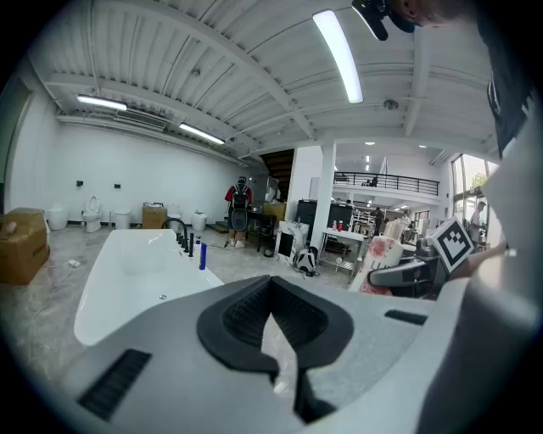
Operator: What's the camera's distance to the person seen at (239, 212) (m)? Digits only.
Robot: 2.74
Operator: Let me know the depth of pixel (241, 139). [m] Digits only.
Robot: 3.05
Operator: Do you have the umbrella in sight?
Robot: No.
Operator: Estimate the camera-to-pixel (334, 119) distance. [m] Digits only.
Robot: 2.01
